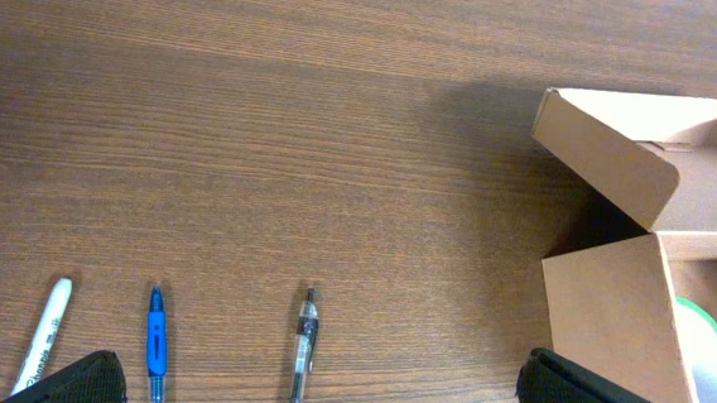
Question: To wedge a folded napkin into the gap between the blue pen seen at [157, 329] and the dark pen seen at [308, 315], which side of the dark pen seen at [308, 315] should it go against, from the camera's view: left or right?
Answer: left

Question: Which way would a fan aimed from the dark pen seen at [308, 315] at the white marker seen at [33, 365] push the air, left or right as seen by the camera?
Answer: left

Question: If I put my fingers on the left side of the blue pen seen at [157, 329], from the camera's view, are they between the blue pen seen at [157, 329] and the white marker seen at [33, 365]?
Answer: yes

